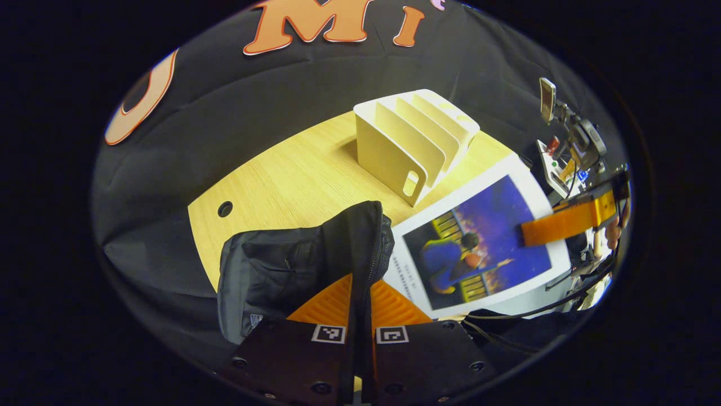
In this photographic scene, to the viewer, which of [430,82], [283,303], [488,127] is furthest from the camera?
[488,127]

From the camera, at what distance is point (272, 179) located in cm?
48.8

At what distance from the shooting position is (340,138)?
0.588 m

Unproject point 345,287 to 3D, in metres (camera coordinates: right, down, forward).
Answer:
(-0.010, 0.067, 0.117)

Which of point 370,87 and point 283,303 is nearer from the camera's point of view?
point 283,303

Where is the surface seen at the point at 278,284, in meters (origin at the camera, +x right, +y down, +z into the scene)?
(-0.152, 0.168, 0.286)

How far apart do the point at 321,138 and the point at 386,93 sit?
0.364 meters

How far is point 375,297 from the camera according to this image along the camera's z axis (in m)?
0.105

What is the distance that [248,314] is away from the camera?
0.227 metres

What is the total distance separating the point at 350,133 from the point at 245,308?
2.167 ft

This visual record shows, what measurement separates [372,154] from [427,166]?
14.5 cm

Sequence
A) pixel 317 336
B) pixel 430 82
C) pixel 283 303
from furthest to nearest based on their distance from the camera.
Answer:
pixel 430 82, pixel 283 303, pixel 317 336

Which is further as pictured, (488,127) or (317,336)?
(488,127)

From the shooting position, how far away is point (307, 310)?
0.086 m

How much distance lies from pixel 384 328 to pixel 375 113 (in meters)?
0.483

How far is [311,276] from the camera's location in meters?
0.292

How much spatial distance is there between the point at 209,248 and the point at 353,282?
0.482 meters

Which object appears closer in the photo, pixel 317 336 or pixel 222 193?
pixel 317 336

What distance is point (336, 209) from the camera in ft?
1.450

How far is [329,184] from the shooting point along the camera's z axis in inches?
19.00

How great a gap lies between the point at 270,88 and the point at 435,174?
1.750ft

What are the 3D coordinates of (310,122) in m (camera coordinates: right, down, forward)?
(-0.184, -0.355, 0.594)

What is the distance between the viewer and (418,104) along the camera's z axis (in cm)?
45.7
